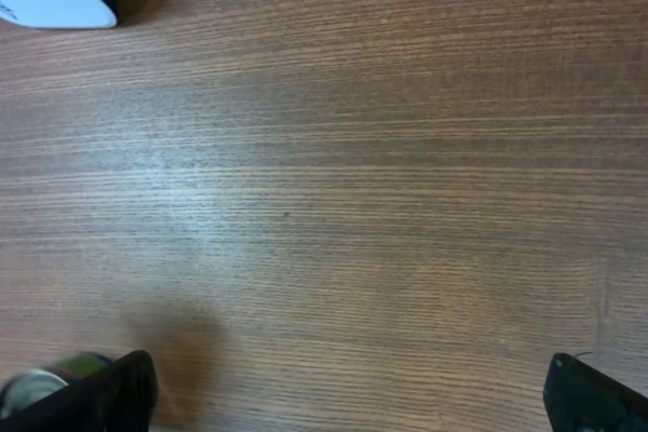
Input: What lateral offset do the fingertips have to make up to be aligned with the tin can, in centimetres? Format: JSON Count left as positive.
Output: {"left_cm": 19.5}
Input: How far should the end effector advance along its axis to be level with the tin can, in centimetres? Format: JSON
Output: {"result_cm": 11.0}
